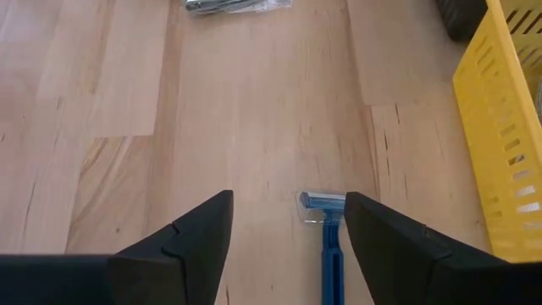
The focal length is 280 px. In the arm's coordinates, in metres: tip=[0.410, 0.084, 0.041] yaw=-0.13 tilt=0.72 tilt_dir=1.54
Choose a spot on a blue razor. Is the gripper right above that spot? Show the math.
Blue razor: pixel (326, 233)
Spot straight below the gripper: (294, 217)
Offset right in the image ~ 0.017 m
Offset up in the image ~ -0.009 m
Image right, in the arm's axes = (cos(yaw), sin(yaw)) = (cos(-0.13), sin(-0.13)) = (0.992, -0.130)
Image up, in the arm's axes = (-sin(yaw), cos(yaw)) = (0.130, 0.992)
Move = offset right * image right + offset up * image up = 0.017 * (0.992, -0.130) + (-0.009) * (0.130, 0.992) = (0.016, -0.011) m
New position = tip + move = (0.410, 0.084) + (0.016, -0.011) = (0.426, 0.073) m
Length of the move = sqrt(0.016**2 + (-0.011)**2) = 0.019 m
Lined up (within 0.02 m)? 0.019 < 0.02, so yes
